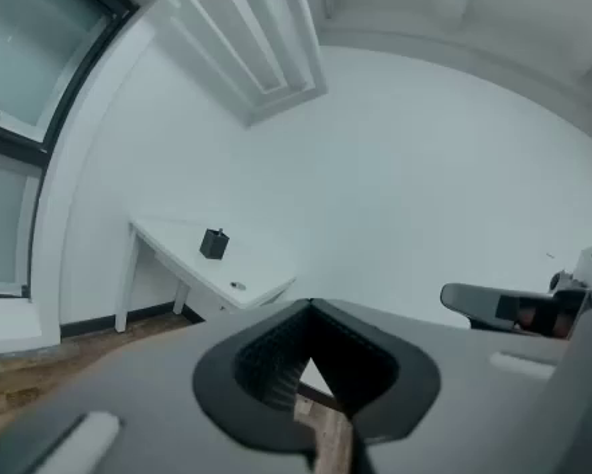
Between the point at (497,183) and the point at (160,278), which is further from where the shot was taken?
[A] the point at (497,183)
[B] the point at (160,278)
Answer:
B
What's the depth of the point at (462,121) in this frame?
[A] 1482 millimetres
[B] 953 millimetres
Answer:
B
Guess how far the point at (449,207) is from the lens.
[A] 1890 millimetres
[B] 992 millimetres
[C] 520 millimetres
[D] 3600 millimetres
Answer:
B
How much distance separates the camera from the point at (347,271)?
[A] 1171 millimetres
[B] 766 millimetres
Answer:
A
